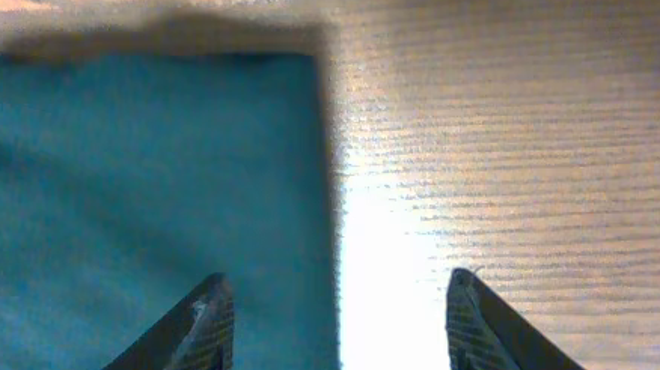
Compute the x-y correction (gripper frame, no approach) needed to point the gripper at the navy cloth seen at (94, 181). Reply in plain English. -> Move 106mm to the left and 37mm down.
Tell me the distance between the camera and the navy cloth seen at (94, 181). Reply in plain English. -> It's 213mm away.
